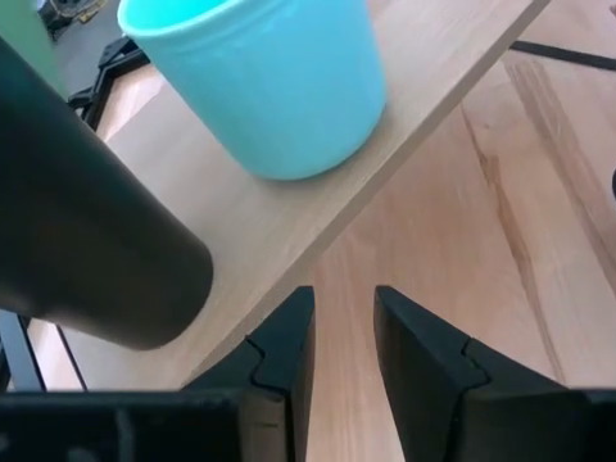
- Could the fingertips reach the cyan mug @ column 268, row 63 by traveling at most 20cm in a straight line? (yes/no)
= Yes.
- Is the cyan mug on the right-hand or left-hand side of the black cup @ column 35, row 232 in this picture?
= right
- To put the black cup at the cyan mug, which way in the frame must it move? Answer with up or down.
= up
